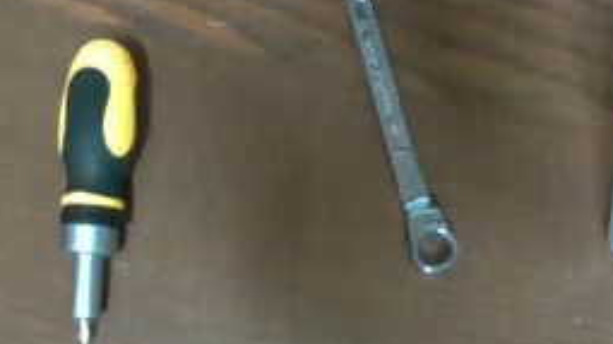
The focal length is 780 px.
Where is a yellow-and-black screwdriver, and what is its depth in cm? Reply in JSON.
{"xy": [97, 135], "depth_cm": 30.0}
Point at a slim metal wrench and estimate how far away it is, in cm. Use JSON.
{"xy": [433, 241], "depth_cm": 31.6}
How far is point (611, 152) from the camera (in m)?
0.32
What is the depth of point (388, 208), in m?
0.32
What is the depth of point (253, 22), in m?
0.33
